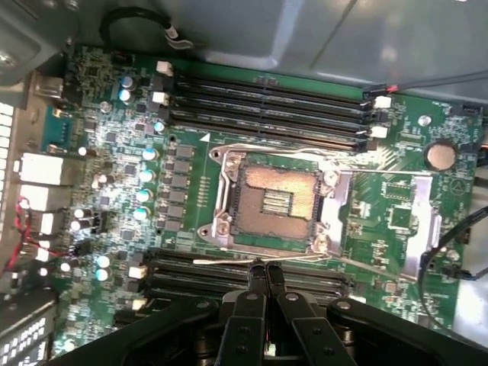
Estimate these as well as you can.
Q1. Is the processor socket wider than 2.3cm across?
A1. yes

Q2. left or right: which way does the processor socket go to reach the motherboard at pixel (137,176)?
A2. left

